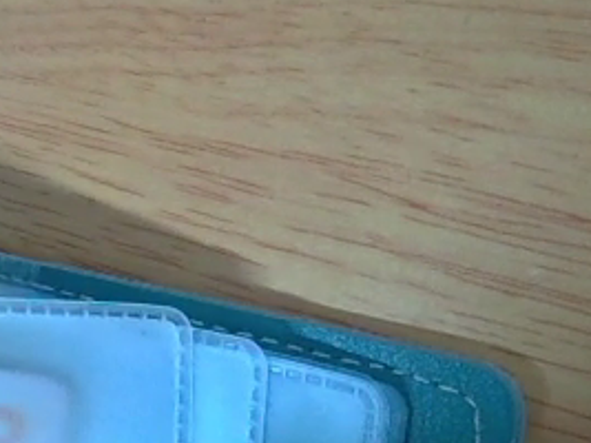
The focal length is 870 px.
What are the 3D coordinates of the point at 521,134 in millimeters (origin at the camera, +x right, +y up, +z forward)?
(20, 8, 84)

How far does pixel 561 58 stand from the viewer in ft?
0.27

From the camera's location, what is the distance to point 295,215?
9.4 centimetres

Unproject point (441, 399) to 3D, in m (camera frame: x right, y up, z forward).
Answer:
(0.014, -0.017, 0.084)

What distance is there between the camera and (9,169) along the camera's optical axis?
11.1 cm

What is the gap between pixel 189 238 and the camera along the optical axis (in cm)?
9.9

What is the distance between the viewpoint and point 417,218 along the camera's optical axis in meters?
0.09

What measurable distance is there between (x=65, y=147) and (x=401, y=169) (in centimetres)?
4.3

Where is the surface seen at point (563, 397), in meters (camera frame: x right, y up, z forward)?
(0.025, -0.016, 0.082)

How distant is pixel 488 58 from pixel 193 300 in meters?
0.04

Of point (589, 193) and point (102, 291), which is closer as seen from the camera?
point (589, 193)

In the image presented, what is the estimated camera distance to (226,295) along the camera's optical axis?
0.10 metres

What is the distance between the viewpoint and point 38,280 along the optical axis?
10.7cm

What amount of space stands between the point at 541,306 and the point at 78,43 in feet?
0.20

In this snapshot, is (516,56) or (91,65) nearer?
(516,56)

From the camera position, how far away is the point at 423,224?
0.09 m

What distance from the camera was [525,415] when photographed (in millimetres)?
84

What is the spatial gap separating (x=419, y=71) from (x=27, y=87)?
0.05 meters

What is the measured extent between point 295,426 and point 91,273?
1.36 inches

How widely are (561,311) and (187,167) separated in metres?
0.04
